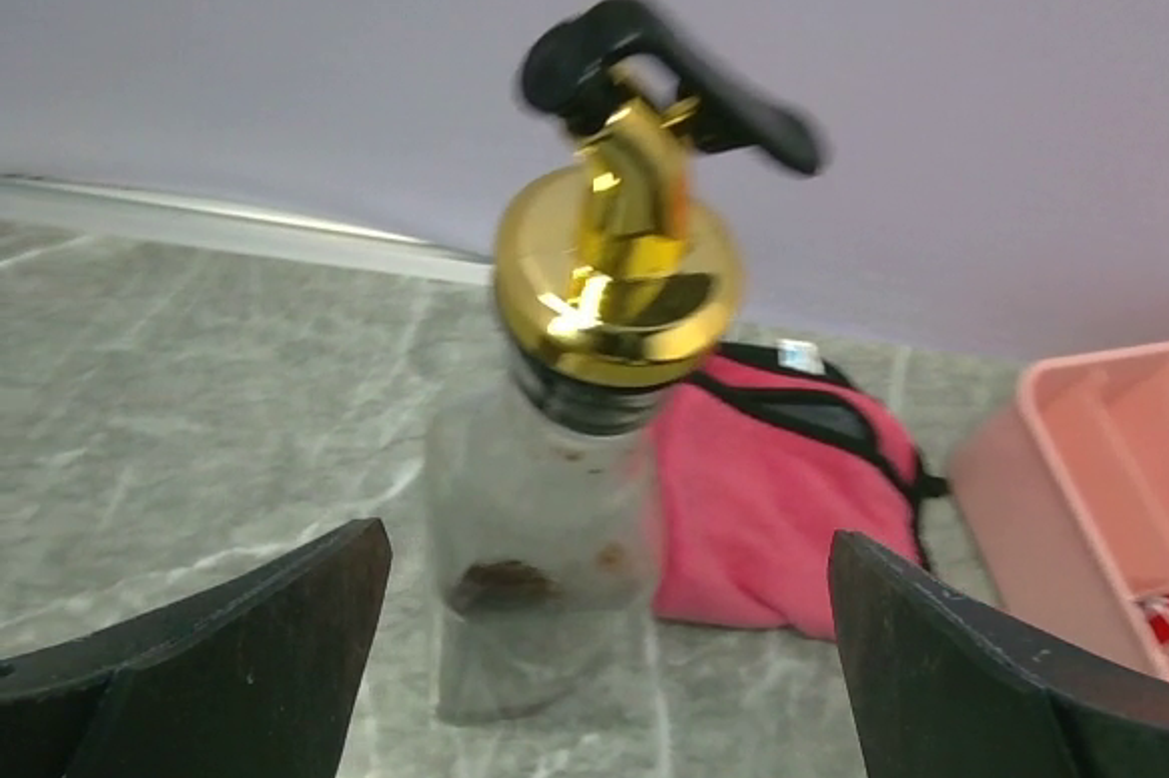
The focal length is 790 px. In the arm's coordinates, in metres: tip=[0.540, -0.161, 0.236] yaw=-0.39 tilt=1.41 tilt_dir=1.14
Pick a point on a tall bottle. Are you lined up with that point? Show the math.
Tall bottle: pixel (616, 267)
Where the gripper would land if lowered vertically: (494, 737)
Gap right in the image ≈ -0.014 m (measured parallel to the ground, though from here the point appears right of the landing spot)
Gap up in the image ≈ 0.013 m
Image right, in the arm's axes = (cos(yaw), sin(yaw)) = (cos(-0.39), sin(-0.39)) = (0.925, -0.380)
Image up, in the arm's axes = (-sin(yaw), cos(yaw)) = (0.380, 0.925)
Move = gap right × image right + gap up × image up = -0.014 × (0.925, -0.380) + 0.013 × (0.380, 0.925) = (-0.008, 0.017) m
New position = tip + move = (0.540, -0.161) + (-0.008, 0.017) = (0.532, -0.144) m
Length of the move = √((-0.008)² + 0.017²) = 0.019 m
Lined up (within 0.02 m)? 0.019 < 0.02, so yes
